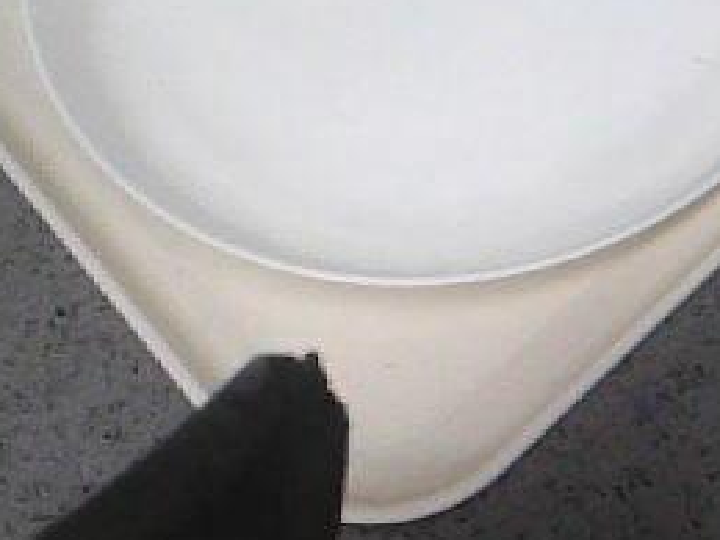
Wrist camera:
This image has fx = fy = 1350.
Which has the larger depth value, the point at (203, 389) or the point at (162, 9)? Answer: The point at (162, 9)
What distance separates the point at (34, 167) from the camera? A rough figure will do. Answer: 302 millimetres
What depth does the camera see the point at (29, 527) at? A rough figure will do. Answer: 278 millimetres
